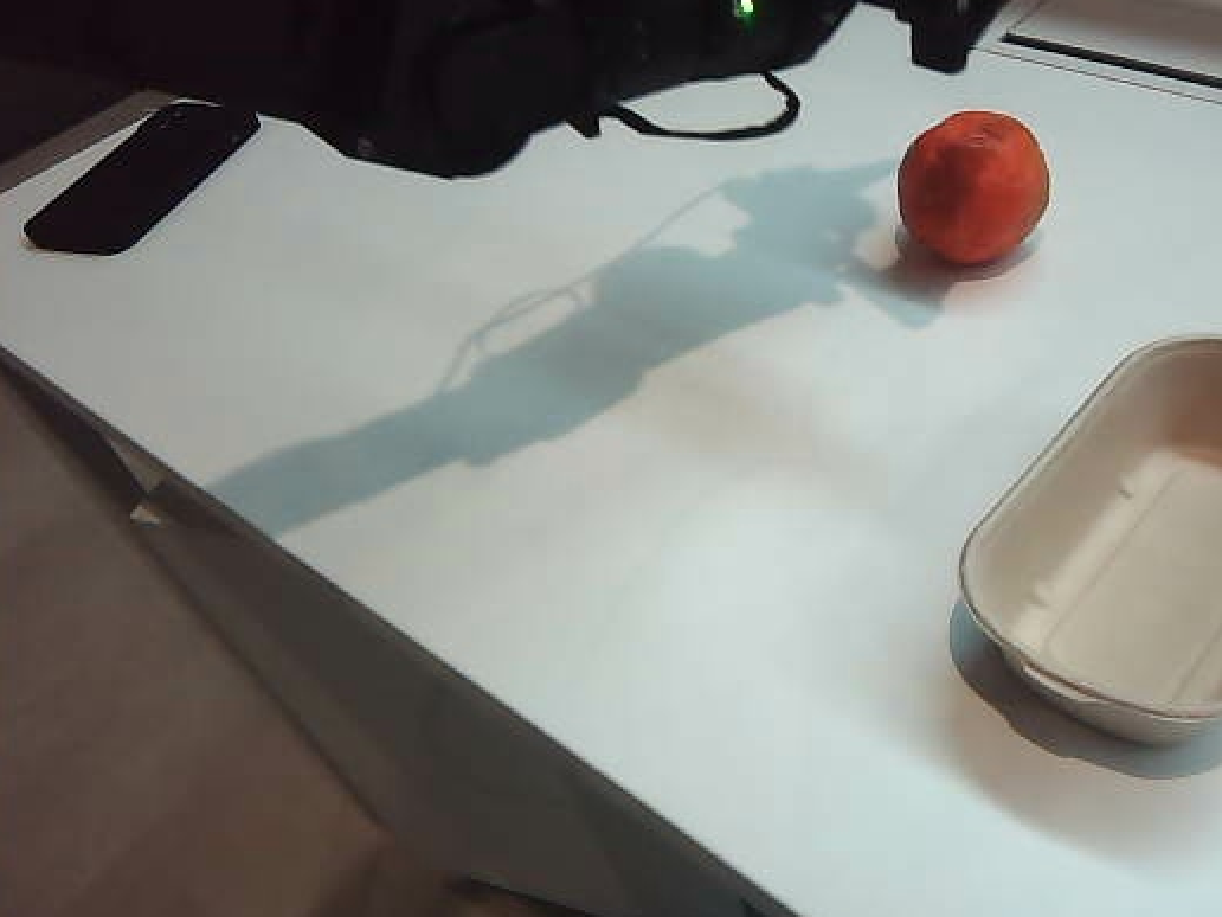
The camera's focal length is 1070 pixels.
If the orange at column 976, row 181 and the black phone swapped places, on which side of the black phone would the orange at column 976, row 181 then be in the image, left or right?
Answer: Left
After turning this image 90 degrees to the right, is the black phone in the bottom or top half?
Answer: Top
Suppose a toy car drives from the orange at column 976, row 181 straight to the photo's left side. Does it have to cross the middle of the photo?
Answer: Yes
